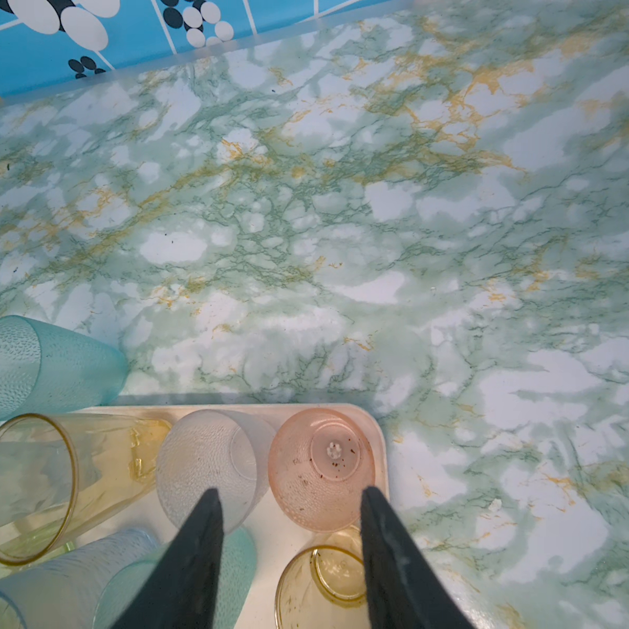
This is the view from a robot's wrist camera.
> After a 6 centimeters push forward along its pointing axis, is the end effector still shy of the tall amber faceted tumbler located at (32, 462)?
Yep
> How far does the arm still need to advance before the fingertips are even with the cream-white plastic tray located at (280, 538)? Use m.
0.128 meters
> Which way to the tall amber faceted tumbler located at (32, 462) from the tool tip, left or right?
Left
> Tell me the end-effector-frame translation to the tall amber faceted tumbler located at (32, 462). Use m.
0.187 meters to the left, then 0.125 meters down, then 0.123 meters forward
